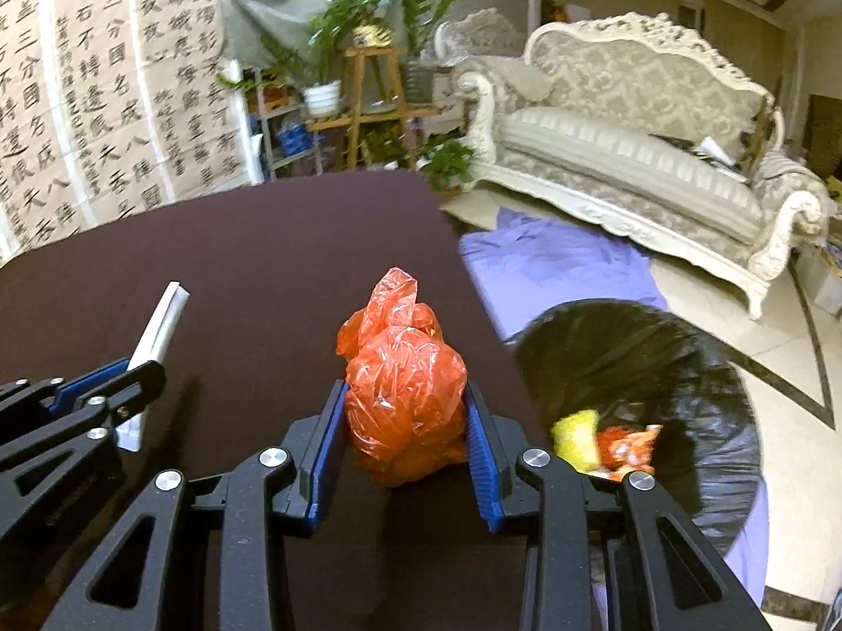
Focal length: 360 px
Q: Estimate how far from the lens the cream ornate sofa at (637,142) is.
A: Approximately 114.1 centimetres.
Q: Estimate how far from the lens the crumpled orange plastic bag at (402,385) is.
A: Approximately 10.3 centimetres.
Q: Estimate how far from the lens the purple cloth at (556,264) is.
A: Approximately 128.2 centimetres.
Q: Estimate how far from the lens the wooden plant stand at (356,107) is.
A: Approximately 121.6 centimetres.
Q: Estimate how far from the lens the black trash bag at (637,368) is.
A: Approximately 33.2 centimetres.
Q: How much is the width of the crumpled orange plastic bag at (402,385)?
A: Approximately 3.7 centimetres.
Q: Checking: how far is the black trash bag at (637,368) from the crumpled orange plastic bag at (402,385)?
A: Approximately 34.7 centimetres.
